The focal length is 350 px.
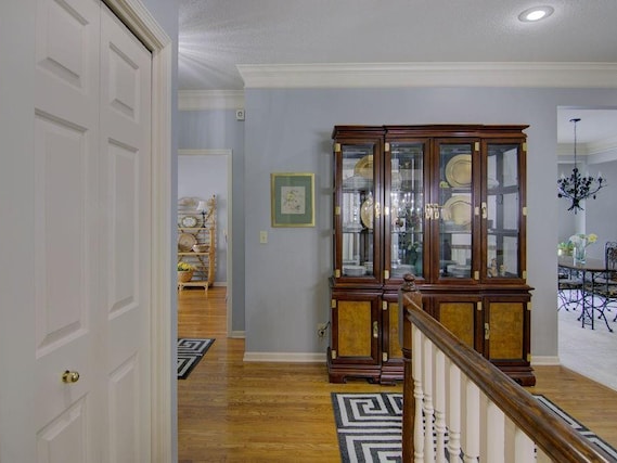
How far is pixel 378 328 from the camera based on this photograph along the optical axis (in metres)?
2.87

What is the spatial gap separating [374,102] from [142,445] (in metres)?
3.04

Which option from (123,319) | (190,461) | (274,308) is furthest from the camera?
(274,308)

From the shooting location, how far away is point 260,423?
7.37 feet

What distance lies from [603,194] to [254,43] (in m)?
7.70

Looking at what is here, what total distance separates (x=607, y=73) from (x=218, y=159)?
584 cm

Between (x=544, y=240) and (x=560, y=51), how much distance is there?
1.59m

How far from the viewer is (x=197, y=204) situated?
7051mm

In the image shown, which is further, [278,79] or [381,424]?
[278,79]

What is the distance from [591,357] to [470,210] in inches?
79.4

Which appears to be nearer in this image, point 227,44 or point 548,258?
point 227,44

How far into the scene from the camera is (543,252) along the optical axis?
3.26 m

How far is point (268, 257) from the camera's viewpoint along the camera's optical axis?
3.25m

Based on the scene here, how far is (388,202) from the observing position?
289cm

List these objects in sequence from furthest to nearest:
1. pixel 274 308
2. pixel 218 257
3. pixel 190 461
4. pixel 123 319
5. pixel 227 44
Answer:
pixel 218 257 → pixel 274 308 → pixel 227 44 → pixel 190 461 → pixel 123 319

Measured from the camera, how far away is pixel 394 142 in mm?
2882

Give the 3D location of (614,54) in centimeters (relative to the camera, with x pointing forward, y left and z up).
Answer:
(301, -254, 147)

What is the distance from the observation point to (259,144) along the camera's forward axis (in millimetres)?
3242

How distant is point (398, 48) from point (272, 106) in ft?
3.84

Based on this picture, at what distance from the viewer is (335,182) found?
2947 millimetres

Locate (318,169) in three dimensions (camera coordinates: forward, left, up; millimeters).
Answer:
(3240, -86, 574)

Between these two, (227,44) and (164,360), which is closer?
(164,360)

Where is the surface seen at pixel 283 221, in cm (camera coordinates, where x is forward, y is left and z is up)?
(324, 24, 9)
